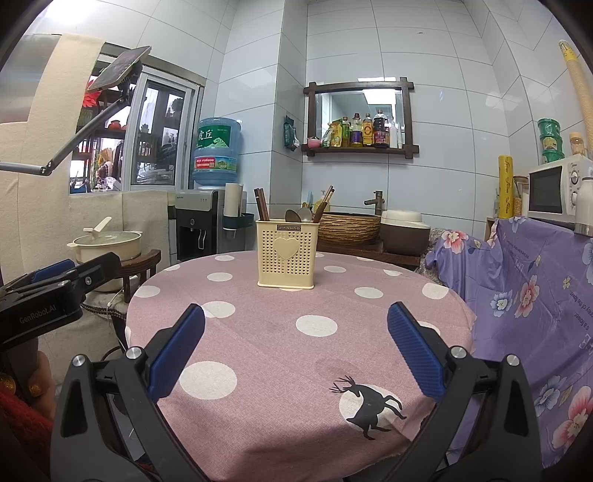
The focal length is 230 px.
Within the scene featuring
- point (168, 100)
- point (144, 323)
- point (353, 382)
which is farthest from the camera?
point (168, 100)

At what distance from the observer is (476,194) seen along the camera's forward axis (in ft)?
3.477

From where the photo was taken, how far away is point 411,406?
0.574 feet

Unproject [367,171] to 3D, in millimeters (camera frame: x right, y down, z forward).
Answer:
(459, -436, 1357)

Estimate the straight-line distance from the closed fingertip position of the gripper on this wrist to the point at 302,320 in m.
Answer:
0.266

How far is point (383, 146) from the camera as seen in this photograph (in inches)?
46.92

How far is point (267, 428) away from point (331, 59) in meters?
1.934

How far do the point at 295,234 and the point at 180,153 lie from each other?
1.118m

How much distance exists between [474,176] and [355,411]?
58.15 inches

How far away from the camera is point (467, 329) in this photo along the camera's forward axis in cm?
30.2

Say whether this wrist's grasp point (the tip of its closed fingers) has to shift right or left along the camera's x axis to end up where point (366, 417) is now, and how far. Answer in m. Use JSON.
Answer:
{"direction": "right", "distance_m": 0.070}

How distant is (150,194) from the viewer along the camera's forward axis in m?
1.033

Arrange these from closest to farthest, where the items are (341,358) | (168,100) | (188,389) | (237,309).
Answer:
(188,389), (341,358), (237,309), (168,100)

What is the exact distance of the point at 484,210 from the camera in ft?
3.421

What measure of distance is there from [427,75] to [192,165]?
168.2 cm

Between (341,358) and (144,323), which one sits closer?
(341,358)

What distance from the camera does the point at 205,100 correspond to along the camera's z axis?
124.3 cm

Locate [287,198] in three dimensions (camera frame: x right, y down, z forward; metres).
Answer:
(-0.048, -0.259, 1.402)

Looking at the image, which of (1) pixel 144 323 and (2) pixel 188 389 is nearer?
(2) pixel 188 389

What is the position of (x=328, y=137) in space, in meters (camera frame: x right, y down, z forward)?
(0.214, -0.652, 1.344)

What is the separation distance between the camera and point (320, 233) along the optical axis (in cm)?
112.8

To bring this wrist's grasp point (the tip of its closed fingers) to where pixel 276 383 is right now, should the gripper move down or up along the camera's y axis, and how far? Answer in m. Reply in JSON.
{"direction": "down", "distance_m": 0.128}

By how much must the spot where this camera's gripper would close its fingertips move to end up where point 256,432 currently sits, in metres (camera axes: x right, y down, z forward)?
(-0.037, 0.141, 0.022)

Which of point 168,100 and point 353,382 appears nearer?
point 353,382

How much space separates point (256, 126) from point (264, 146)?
14.8 centimetres

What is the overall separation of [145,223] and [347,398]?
1218 mm

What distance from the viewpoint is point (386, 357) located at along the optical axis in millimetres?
265
